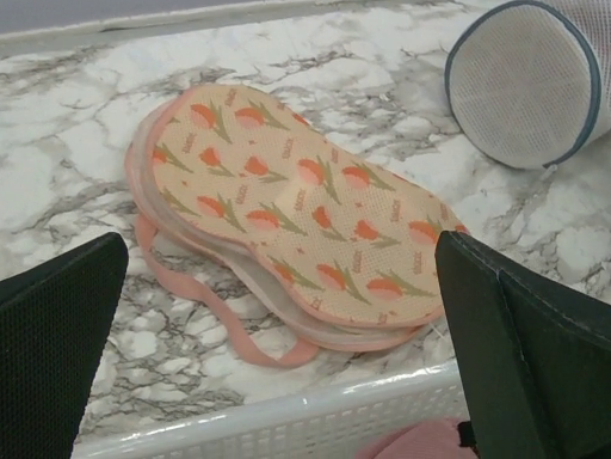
Q: Say whether the bag located at (257, 195) is less than 70 centimetres from the pincer tips. (Y/N)
A: Y
